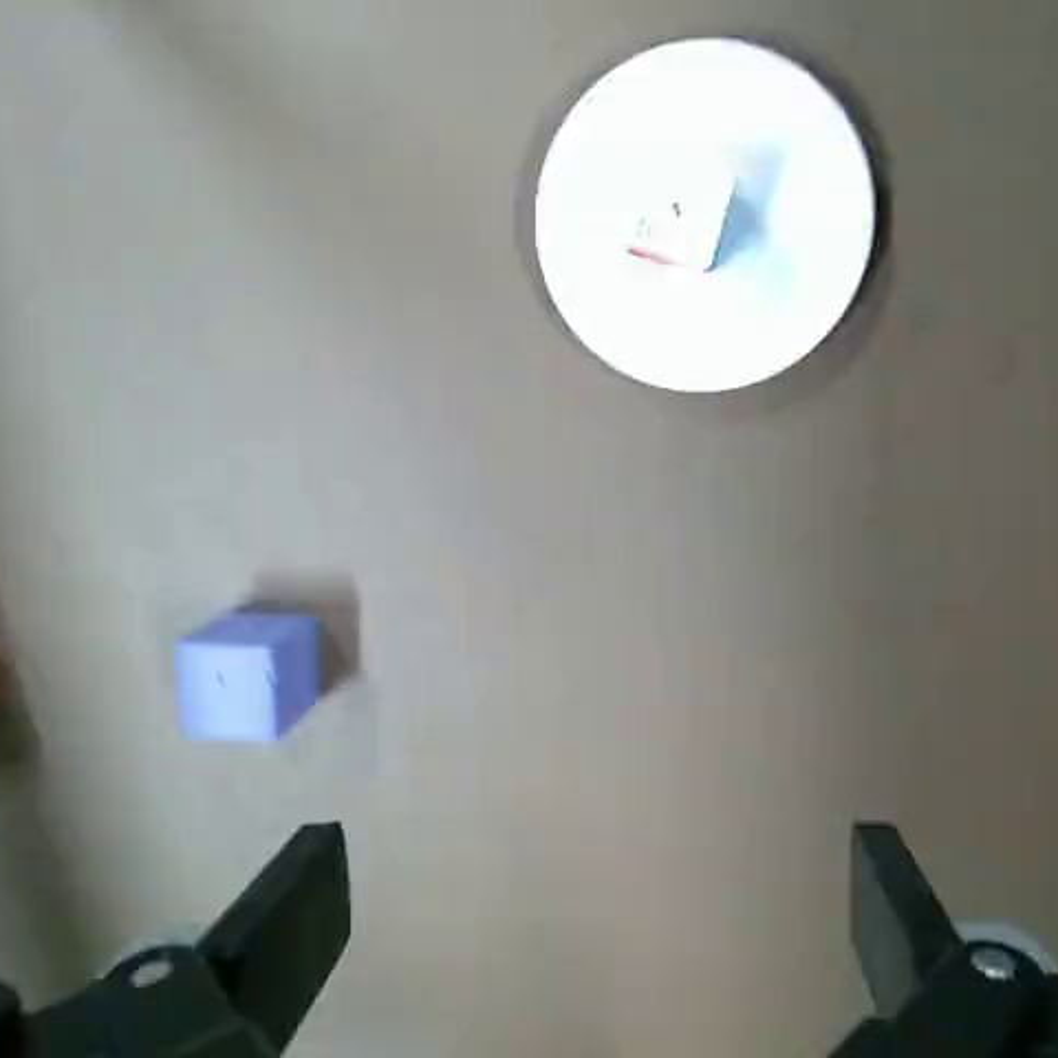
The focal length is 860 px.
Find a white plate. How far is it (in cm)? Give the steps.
Position in the image: (816, 298)
Endpoints: (663, 42), (749, 386)
Apparent size = √((749 − 663)² + (386 − 42)²) = 355 px
Physical size ≈ 18.9 cm
Depth = focal length × physical size ÷ apparent size = 860 × 18.9 ÷ 355 = 45.8 cm
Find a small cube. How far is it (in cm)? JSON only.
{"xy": [684, 214], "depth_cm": 43.7}
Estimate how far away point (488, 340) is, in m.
0.503
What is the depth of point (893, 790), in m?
0.548
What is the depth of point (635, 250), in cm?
45.2
